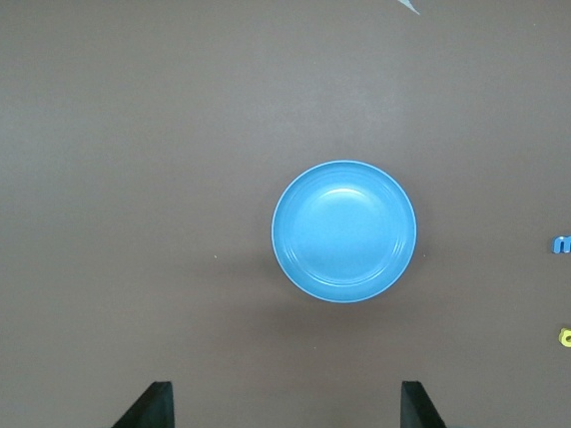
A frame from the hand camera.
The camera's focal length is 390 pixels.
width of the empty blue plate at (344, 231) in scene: 20 cm
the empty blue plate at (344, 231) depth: 55 cm
